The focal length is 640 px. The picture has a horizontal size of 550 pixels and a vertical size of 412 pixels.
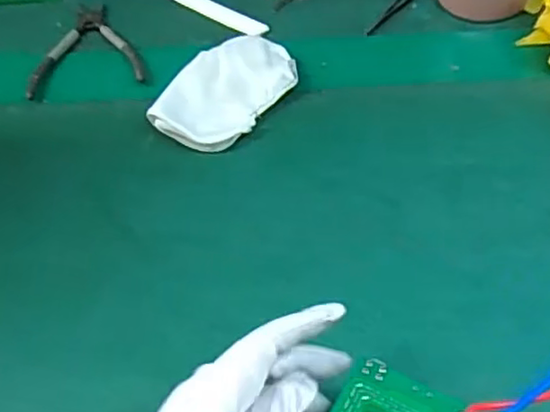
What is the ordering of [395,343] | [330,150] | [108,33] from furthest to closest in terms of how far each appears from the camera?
1. [108,33]
2. [330,150]
3. [395,343]

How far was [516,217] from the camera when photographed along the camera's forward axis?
474 millimetres

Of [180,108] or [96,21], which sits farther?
[96,21]

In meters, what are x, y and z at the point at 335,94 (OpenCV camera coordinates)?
(0.052, -0.095, 0.560)

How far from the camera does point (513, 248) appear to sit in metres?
0.458

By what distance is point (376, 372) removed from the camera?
35.1 centimetres

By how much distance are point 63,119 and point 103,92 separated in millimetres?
44

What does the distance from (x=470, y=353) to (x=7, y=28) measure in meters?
0.541

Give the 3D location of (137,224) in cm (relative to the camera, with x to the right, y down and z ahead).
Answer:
(-10.5, 1.4, 49.2)

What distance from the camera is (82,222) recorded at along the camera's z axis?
49.5 centimetres

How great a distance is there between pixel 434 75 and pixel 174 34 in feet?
0.820

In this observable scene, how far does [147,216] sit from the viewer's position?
49.4cm

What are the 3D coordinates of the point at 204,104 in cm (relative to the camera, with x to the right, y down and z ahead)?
(-5.9, -8.5, 54.6)

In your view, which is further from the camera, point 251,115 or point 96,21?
point 96,21

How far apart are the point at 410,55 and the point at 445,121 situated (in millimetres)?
91

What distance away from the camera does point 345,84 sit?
0.568 m

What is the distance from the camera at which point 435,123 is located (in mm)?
533

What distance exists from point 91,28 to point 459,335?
45.8 cm

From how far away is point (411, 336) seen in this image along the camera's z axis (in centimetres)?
42.1

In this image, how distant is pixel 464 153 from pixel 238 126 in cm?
18.5

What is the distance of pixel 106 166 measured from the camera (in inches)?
20.71

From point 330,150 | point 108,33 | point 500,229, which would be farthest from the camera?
point 108,33
